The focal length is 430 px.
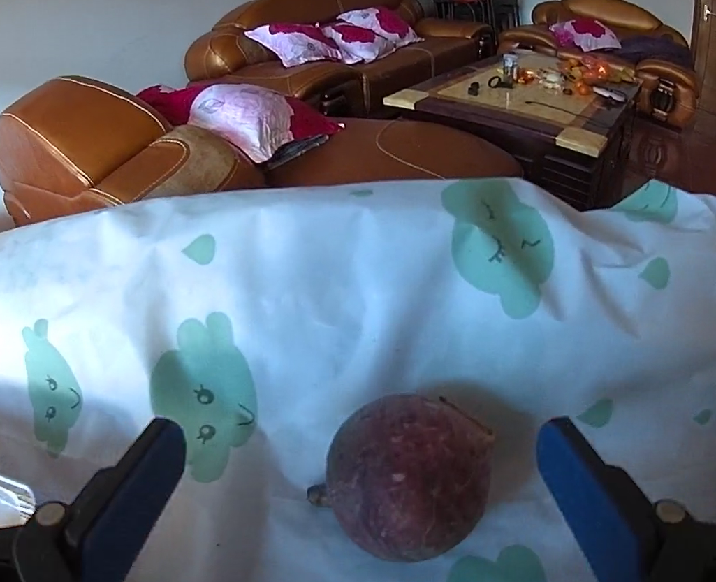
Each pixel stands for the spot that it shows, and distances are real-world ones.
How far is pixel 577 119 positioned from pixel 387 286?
1.415 meters

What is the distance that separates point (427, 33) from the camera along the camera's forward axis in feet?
9.021

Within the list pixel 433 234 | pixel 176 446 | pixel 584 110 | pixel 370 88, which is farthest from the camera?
pixel 370 88

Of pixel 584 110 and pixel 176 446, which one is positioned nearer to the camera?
pixel 176 446

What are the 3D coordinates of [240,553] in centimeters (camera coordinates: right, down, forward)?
(-3.9, 8.7, 12.0)

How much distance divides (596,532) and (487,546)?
0.202 ft

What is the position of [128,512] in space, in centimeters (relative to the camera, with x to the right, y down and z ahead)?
(-4.8, 4.6, 7.1)

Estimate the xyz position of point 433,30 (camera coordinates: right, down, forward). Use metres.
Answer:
(0.561, -1.957, 2.748)

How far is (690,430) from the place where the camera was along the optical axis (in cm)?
12.8

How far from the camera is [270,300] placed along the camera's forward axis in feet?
0.488

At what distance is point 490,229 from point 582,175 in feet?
3.920

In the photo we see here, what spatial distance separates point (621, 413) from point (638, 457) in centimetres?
2.2

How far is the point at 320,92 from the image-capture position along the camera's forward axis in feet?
5.831

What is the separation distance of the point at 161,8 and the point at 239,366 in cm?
254.9

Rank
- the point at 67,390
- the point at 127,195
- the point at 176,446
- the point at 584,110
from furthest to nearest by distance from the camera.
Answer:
the point at 584,110, the point at 127,195, the point at 67,390, the point at 176,446

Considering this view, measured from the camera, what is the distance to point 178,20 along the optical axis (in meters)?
1.940

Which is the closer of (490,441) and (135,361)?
(490,441)

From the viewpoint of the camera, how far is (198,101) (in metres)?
1.104

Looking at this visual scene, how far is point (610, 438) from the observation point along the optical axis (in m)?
0.132

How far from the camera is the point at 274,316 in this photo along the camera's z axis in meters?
0.149

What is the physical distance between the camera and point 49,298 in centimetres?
16.0

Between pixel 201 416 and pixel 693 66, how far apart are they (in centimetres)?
371.6

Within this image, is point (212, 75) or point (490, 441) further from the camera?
point (212, 75)
